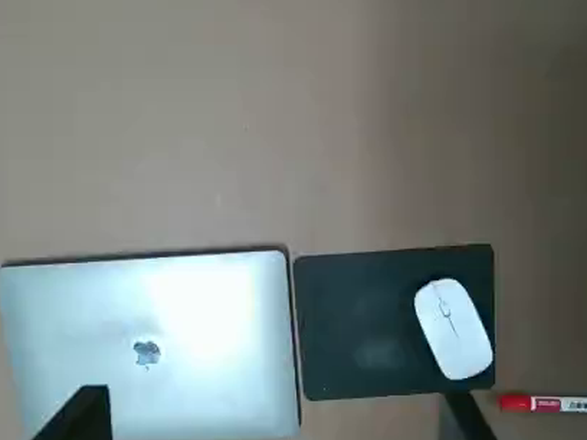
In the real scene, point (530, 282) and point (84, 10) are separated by 526 mm, point to point.
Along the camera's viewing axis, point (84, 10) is 541 mm out.
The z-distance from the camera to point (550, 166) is 554 mm.
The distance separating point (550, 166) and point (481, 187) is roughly 72 mm.
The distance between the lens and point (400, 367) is 597 mm.
